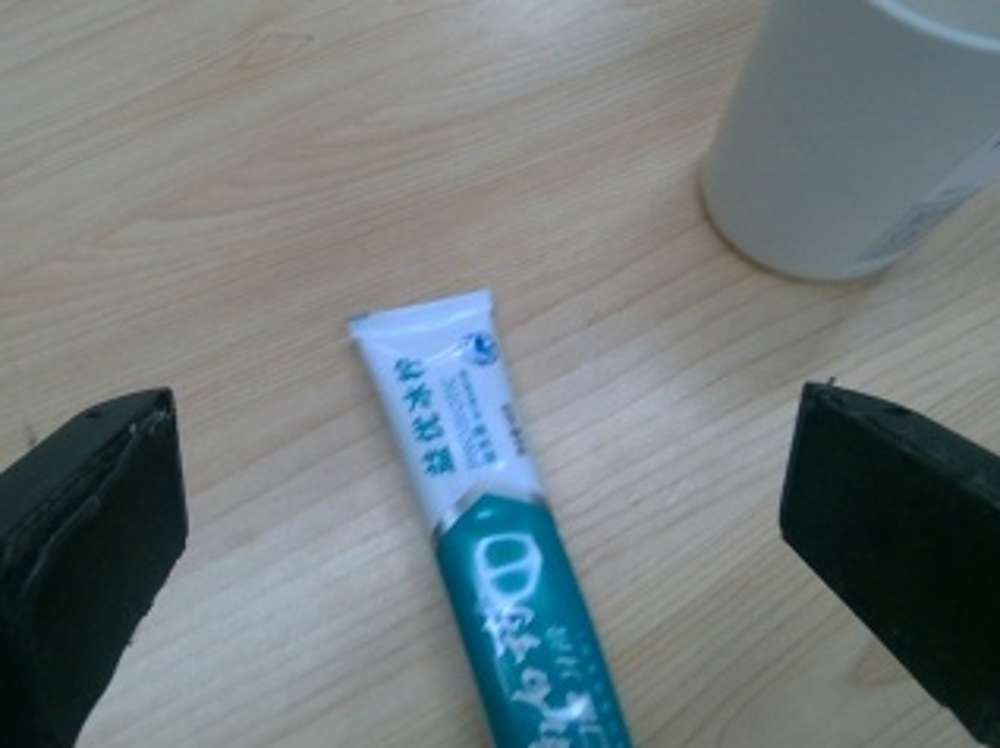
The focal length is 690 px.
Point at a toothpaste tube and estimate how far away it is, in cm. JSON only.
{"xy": [429, 344], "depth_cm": 20.7}
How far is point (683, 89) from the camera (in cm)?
25.1
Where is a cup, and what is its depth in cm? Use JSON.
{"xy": [900, 95], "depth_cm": 14.6}
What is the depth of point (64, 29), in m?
0.290
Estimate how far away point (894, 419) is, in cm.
8.1
